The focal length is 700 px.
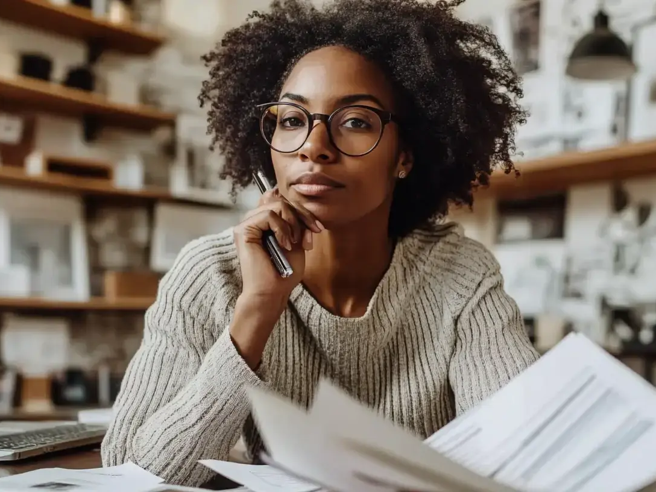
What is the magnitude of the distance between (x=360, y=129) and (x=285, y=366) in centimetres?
34

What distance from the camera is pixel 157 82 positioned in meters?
3.20

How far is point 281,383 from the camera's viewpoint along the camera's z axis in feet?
3.14

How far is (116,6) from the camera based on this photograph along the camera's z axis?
291 centimetres

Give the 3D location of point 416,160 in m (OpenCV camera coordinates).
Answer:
(0.14, -0.14, 1.14)

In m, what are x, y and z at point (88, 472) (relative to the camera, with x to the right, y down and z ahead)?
(-0.23, 0.22, 0.68)

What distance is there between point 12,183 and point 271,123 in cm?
189

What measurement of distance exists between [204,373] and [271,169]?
479 millimetres

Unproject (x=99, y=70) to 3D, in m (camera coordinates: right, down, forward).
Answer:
(-0.98, -0.75, 3.03)

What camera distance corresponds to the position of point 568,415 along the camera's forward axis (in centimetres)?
57

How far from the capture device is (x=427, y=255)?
1100 millimetres

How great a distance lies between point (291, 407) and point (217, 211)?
2.95 meters

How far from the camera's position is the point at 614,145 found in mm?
2173

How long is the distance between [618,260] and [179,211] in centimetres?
185

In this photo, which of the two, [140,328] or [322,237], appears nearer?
[322,237]

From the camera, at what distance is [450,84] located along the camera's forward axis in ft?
3.52

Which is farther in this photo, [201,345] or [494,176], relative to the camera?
[494,176]

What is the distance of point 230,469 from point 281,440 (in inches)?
6.6

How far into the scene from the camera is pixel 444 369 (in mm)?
979

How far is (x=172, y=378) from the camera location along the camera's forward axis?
2.84 feet

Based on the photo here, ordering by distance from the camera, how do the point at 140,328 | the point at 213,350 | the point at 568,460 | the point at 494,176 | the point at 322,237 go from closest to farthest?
the point at 568,460 → the point at 213,350 → the point at 322,237 → the point at 494,176 → the point at 140,328

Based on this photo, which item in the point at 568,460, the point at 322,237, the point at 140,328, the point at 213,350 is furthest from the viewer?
the point at 140,328

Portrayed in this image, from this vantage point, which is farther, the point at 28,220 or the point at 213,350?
the point at 28,220
